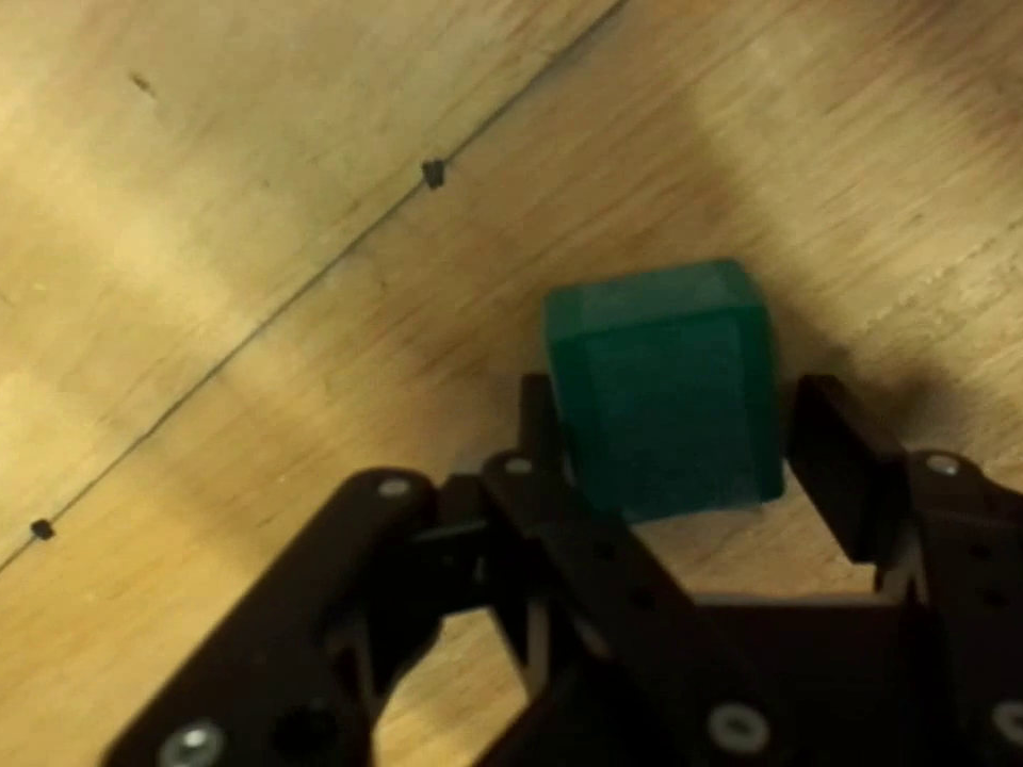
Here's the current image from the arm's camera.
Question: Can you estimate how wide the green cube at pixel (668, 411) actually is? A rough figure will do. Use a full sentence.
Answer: Edge to edge, the green cube at pixel (668, 411) spans 4 centimetres.

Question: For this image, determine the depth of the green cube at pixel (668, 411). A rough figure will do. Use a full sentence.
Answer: The camera depth at the green cube at pixel (668, 411) is 15 centimetres.

